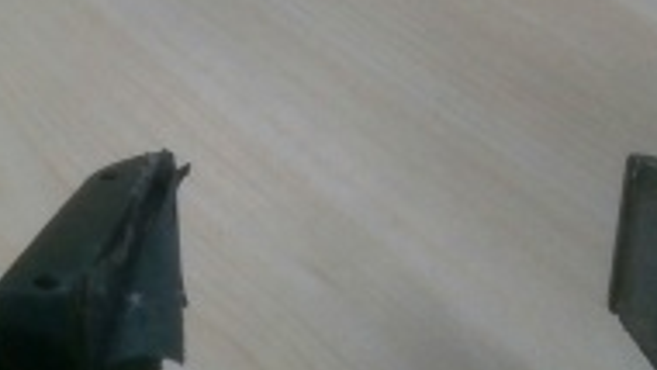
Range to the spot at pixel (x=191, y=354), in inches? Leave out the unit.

5.8

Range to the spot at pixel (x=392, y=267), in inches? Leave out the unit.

6.0

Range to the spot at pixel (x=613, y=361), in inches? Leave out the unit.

5.5

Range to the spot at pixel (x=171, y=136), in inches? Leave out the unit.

6.8

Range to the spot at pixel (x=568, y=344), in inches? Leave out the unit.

5.6

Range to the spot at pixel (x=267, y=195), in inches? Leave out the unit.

6.4

